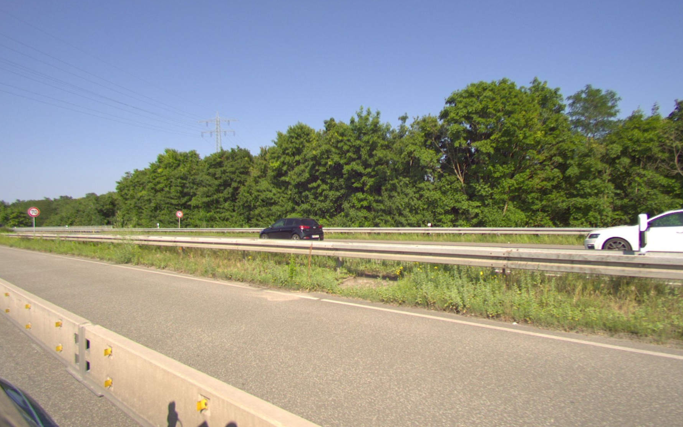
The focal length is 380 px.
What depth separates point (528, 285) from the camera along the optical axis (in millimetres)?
6588

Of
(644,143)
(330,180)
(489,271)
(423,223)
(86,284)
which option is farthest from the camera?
(330,180)

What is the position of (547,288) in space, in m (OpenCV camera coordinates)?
(3.67, 1.29, 6.87)

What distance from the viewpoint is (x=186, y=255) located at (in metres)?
14.5

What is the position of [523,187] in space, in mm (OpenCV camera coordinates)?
(10922, -1519, 23263)

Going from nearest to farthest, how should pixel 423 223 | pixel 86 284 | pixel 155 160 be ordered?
pixel 86 284
pixel 423 223
pixel 155 160

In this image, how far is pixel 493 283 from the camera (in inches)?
271

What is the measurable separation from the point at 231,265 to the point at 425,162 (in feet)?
63.4

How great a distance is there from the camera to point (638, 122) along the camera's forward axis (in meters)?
23.0

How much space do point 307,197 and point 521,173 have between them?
1695 centimetres

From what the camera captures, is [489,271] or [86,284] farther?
[86,284]

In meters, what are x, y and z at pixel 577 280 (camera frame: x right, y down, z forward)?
(4.00, 1.10, 6.56)

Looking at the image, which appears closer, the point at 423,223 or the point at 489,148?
the point at 489,148

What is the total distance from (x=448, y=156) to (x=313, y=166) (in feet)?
36.3

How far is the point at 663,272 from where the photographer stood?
17.6 ft

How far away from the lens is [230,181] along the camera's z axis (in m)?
41.5

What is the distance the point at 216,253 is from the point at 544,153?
2135 cm

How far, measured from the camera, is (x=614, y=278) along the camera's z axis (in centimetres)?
656

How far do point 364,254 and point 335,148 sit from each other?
79.1ft

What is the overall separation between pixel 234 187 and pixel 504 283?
119 feet

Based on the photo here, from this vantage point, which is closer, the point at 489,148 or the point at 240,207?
the point at 489,148

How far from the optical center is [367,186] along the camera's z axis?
2931 cm

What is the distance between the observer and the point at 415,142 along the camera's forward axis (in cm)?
2577
